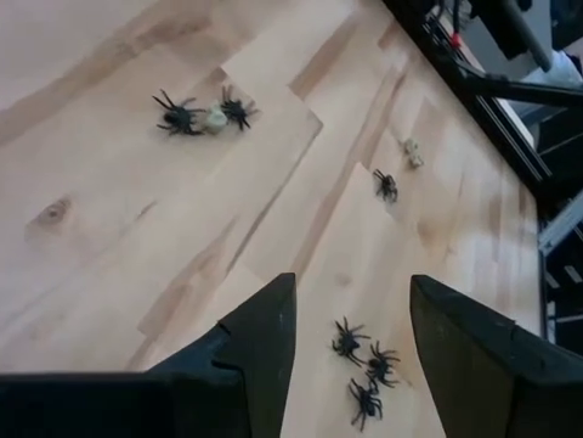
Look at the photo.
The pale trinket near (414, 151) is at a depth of 40.9 cm.
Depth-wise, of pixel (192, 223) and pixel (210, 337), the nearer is pixel (210, 337).
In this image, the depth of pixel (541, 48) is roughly 75.7 cm.
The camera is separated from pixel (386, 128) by 39.3 cm.
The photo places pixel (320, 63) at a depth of 36.1 cm.
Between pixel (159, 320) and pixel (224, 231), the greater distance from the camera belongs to pixel (224, 231).
